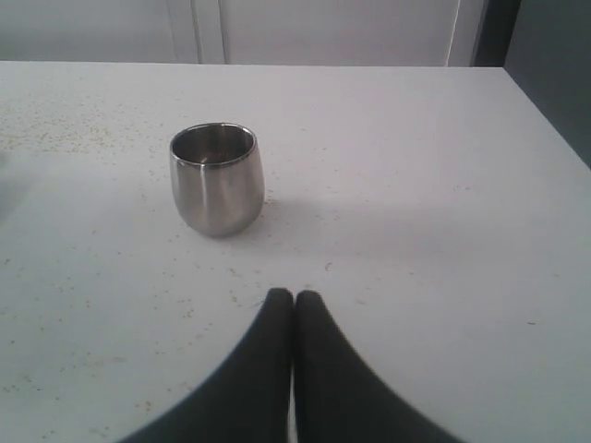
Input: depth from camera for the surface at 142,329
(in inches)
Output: 12.5 inches
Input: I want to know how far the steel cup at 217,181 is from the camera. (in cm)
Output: 35.2 centimetres
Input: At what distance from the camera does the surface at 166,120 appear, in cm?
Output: 57.1 centimetres
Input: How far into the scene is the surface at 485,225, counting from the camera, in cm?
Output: 39.6 centimetres
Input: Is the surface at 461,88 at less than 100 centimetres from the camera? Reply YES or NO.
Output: YES
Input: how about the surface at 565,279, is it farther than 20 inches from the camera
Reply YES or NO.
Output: NO
